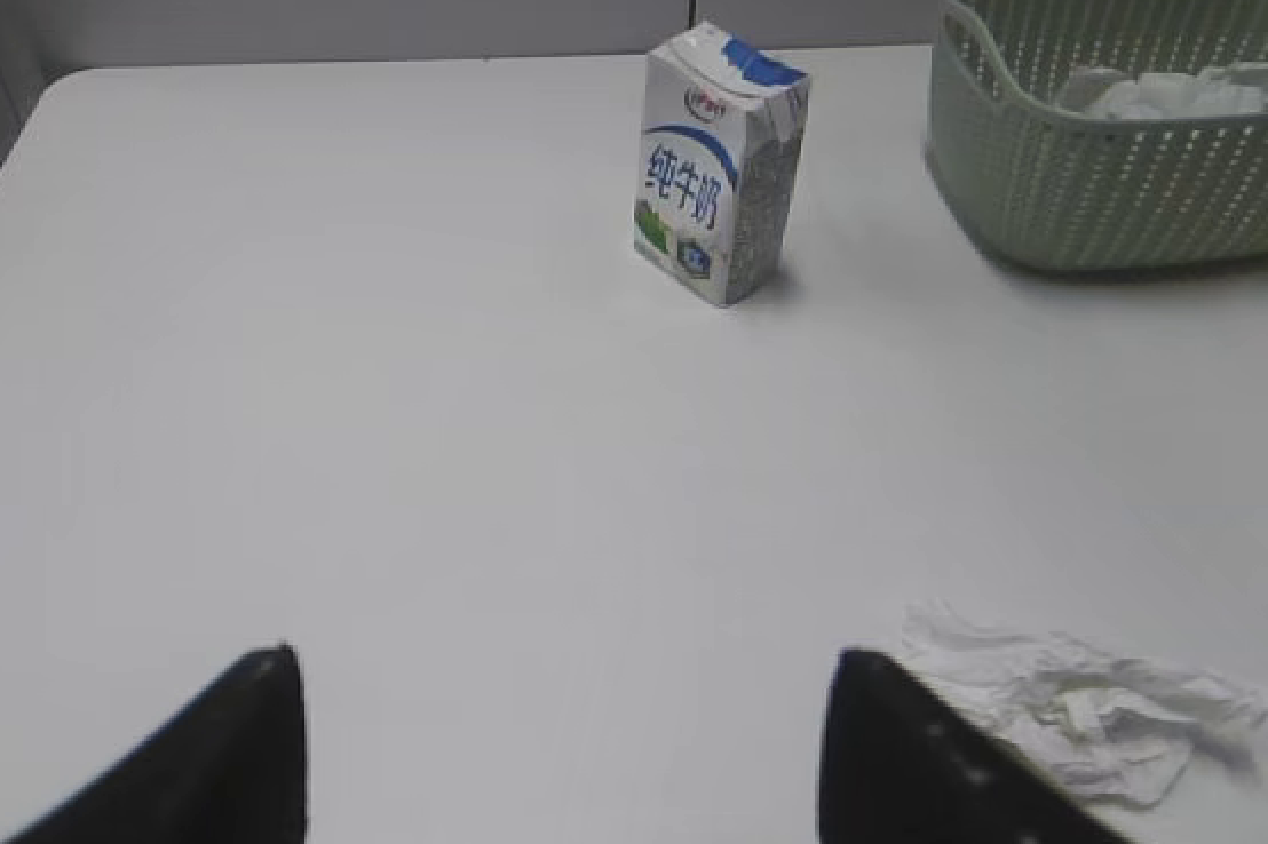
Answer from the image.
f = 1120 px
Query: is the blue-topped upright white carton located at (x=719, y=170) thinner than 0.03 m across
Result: No.
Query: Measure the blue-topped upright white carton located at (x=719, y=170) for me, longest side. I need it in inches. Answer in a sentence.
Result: The actual length of the blue-topped upright white carton located at (x=719, y=170) is close to 4.5 in.
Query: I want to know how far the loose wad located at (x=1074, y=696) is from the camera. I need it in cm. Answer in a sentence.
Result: The range from the camera to the loose wad located at (x=1074, y=696) is 36.5 cm.
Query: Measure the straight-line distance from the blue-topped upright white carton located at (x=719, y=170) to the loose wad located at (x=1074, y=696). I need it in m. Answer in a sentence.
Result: Measured point to point, the blue-topped upright white carton located at (x=719, y=170) and the loose wad located at (x=1074, y=696) are 0.244 m apart.
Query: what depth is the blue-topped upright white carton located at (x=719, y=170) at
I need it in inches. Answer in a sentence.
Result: The blue-topped upright white carton located at (x=719, y=170) sits 18.7 in from the camera.
